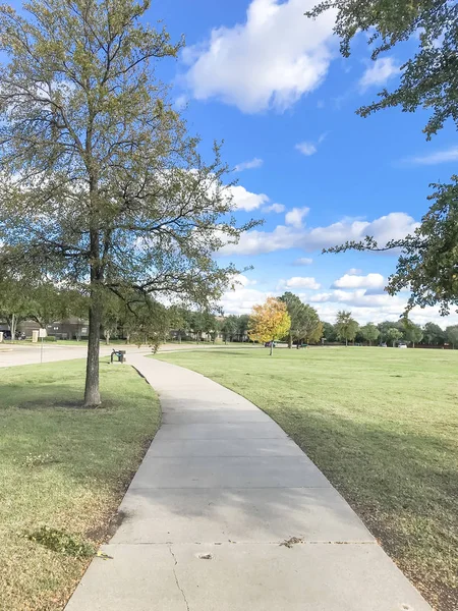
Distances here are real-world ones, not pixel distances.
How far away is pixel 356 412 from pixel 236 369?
13618 millimetres

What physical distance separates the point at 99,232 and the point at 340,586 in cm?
808

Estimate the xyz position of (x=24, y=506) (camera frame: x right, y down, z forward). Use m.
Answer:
(-1.90, 1.87, 4.31)

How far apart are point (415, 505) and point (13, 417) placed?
7263mm

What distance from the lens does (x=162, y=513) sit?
4285mm

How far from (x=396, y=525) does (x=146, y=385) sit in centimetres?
1185

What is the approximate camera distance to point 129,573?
10.4 feet

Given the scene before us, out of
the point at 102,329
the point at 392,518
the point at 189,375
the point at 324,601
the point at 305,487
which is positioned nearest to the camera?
the point at 324,601

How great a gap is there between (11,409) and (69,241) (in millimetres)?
3743

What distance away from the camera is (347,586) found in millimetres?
3053

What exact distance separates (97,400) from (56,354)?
27.2 m

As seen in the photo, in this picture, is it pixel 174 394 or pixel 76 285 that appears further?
pixel 174 394

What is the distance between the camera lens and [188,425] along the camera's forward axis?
861 centimetres

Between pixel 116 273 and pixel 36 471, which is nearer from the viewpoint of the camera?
pixel 36 471

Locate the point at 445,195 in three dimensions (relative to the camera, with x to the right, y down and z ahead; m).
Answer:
(1.78, -0.91, 3.82)

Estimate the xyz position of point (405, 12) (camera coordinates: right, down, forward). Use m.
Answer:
(1.74, -2.88, 4.56)

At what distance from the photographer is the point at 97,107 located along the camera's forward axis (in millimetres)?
8570

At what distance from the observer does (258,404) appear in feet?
36.8

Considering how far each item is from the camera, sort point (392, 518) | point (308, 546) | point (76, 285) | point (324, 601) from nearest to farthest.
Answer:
point (324, 601)
point (308, 546)
point (392, 518)
point (76, 285)

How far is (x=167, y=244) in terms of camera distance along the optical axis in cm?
990

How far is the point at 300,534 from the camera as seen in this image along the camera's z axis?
153 inches

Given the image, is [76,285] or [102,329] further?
[102,329]

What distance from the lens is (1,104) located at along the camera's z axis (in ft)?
30.1
